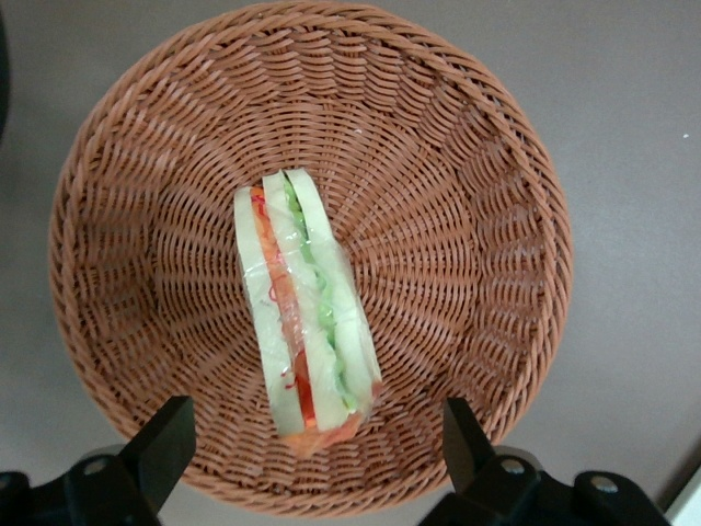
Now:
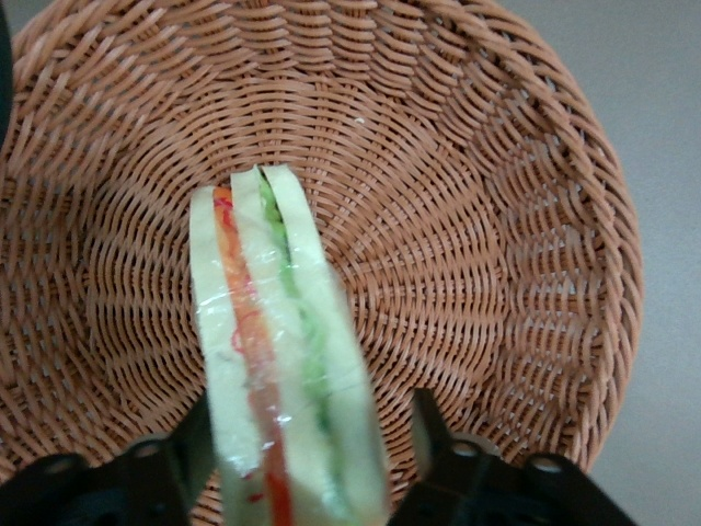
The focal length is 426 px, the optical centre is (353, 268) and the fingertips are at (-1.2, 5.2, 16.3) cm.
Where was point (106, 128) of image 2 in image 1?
[168, 146]
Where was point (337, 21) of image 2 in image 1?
[338, 60]
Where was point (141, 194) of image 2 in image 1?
[195, 195]
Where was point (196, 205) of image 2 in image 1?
[238, 201]
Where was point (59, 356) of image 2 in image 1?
[138, 321]
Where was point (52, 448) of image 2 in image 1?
[139, 387]
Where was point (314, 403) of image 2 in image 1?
[325, 329]
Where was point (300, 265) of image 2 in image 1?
[314, 241]
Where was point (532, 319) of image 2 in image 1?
[498, 278]
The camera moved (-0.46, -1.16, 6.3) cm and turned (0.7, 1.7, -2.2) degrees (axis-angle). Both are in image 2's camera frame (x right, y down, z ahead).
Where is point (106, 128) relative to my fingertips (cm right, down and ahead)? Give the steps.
Same point in image 1: (168, 146)
Lens distortion: small
With the camera's turn undone = (168, 146) rotated by (-0.7, -1.7, 2.2) degrees = (158, 143)
Parallax in x = 158 - 106 = 52 px
Pixels from centre = 158 - 353 = -195 px
Depth = (focal length × move right - pixels from centre × move ahead) / parallax = (426 × (-0.46) - (-195) × 6.3) / 52 = (-195.96 - (-1228.5)) / 52 = 1032.54 / 52 = 19.9 cm
Right of the camera ≈ -11.7 cm
Down from the camera ≈ -6.6 cm
From the fingertips = (right, down, depth) - fingertips = (-11.7, -6.6, 19.9) - (-1.2, 5.2, 16.3) = (-10.5, -11.8, 3.6) cm
Is that point where the fingertips would close? no
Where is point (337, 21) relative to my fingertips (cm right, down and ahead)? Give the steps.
Same point in image 1: (338, 60)
Lens distortion: small
With the camera's turn undone = (338, 60) rotated by (-0.7, -1.7, 2.2) degrees = (333, 65)
Parallax in y = 65 - 21 = 44 px
Pixels from centre = 65 - 268 = -203 px
Depth = (focal length × move down - pixels from centre × move ahead) / parallax = (426 × (-1.16) - (-203) × 6.3) / 44 = (-494.16 - (-1278.9)) / 44 = 784.74 / 44 = 17.8 cm
Right of the camera = (x - centre x) × depth / focal length = (337 - 353) × 17.8 / 426 = -0.7 cm
Down from the camera = (y - centre y) × depth / focal length = (21 - 268) × 17.8 / 426 = -10.3 cm
From the fingertips = (right, down, depth) - fingertips = (-0.7, -10.3, 17.8) - (-1.2, 5.2, 16.3) = (0.5, -15.5, 1.5) cm
Is that point where the fingertips would close? no
